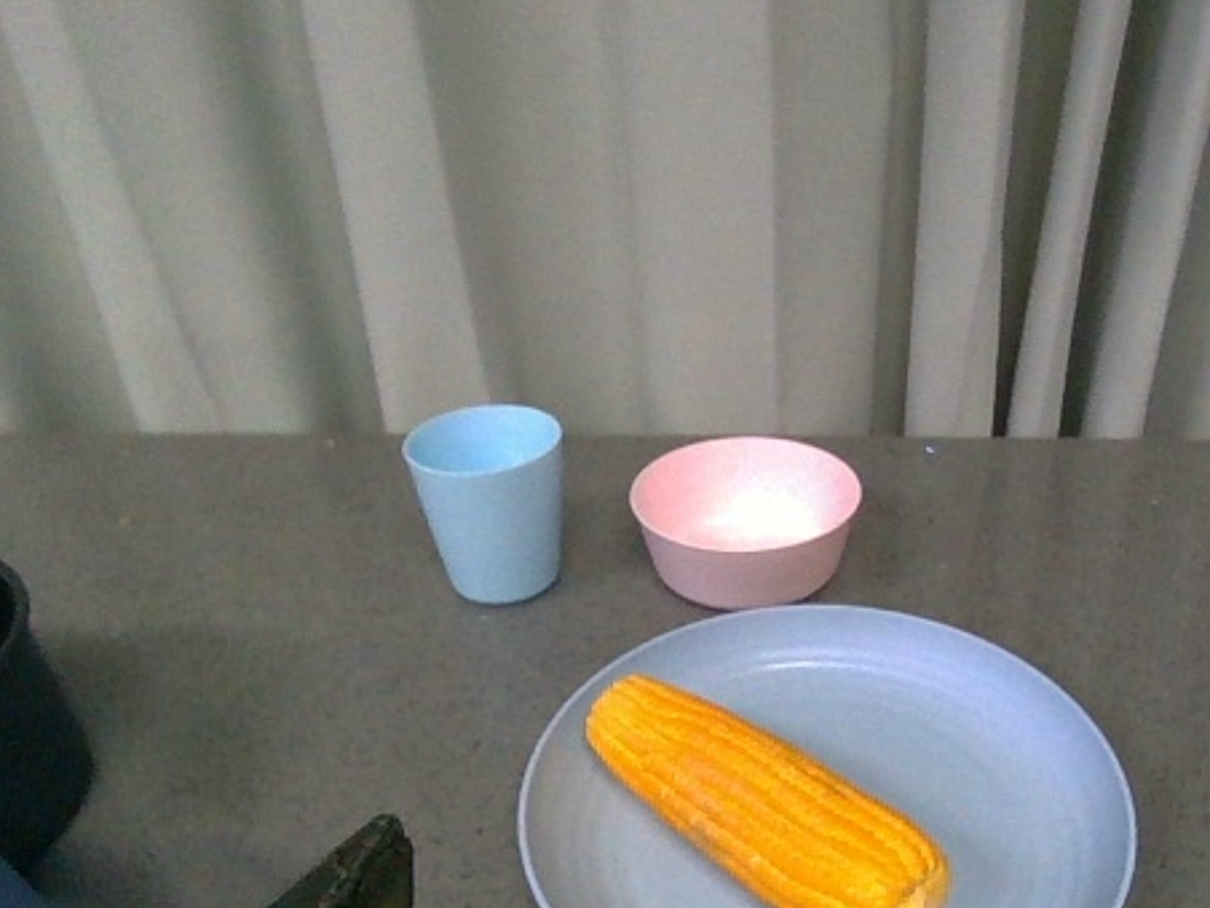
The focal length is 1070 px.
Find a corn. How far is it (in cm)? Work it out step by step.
Pixel: (828, 855)
Edge pixels: (726, 870), (805, 752)
Span in the image = √((805 - 726)² + (870 - 752)²) = 142 px
True span ≈ 5.0 cm
Distance = focal length · true span / span in the image = 1070 · 5.0 / 142 = 37.7 cm
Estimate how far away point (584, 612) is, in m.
0.557
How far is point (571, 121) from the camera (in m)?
0.636
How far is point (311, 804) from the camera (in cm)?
43.8
